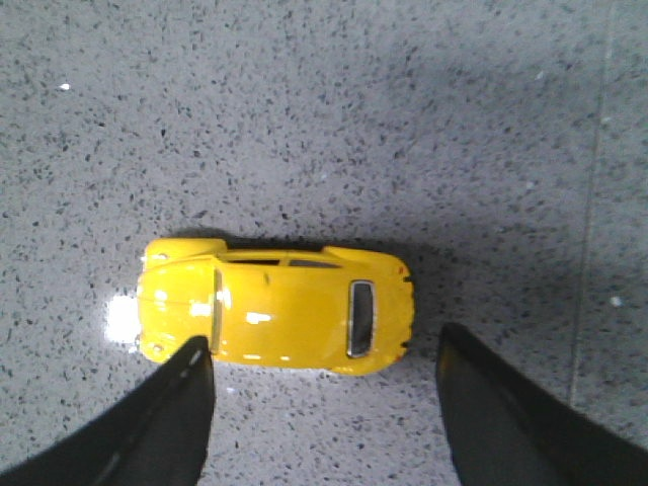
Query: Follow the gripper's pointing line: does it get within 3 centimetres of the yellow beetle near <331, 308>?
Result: Yes
